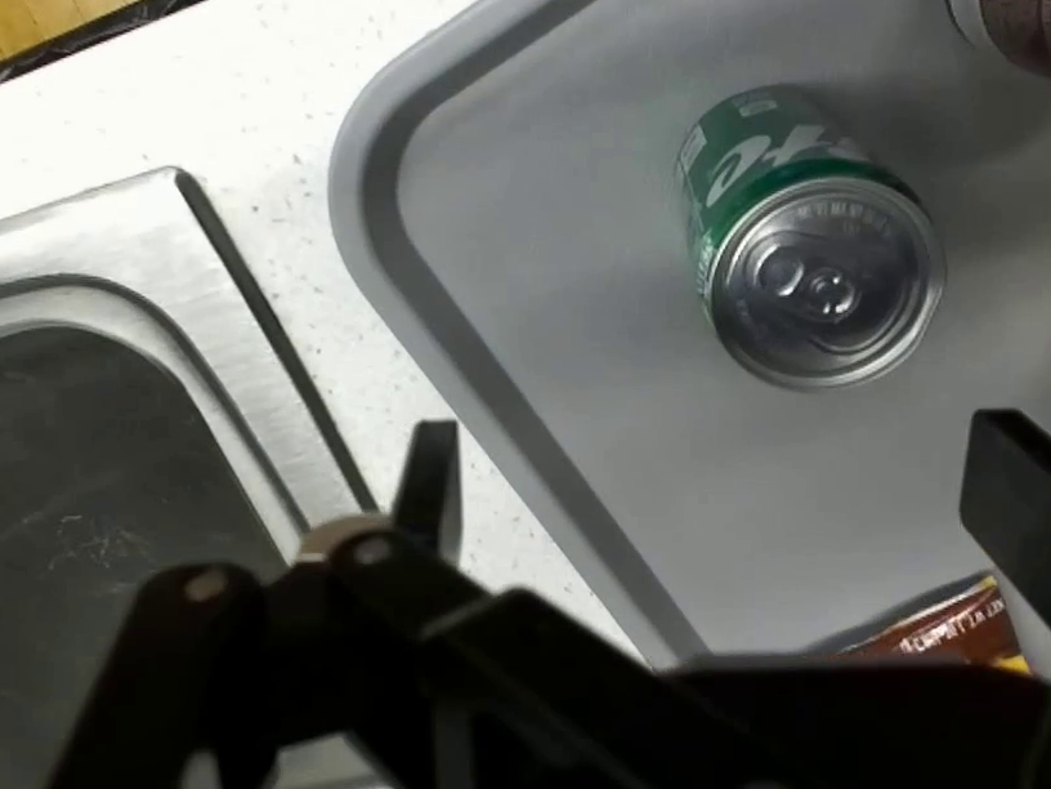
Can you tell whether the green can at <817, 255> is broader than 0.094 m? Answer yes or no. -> No.
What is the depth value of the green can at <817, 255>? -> ~216 mm.
